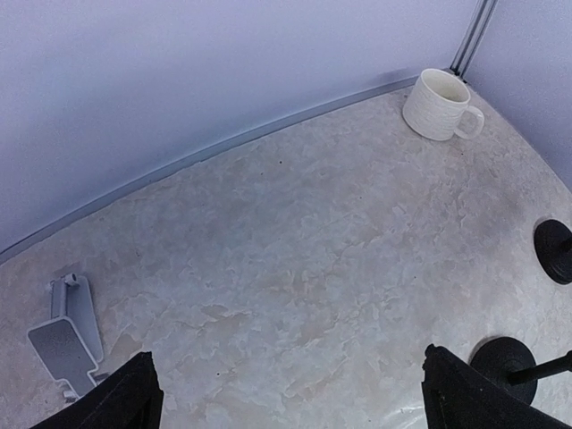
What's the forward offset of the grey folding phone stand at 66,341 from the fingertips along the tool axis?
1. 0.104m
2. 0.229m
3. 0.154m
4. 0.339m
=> 1.
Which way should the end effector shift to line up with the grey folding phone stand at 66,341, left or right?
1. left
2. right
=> 1.
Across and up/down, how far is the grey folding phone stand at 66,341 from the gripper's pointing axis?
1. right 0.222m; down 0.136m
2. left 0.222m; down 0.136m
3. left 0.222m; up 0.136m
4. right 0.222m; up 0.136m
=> 2.
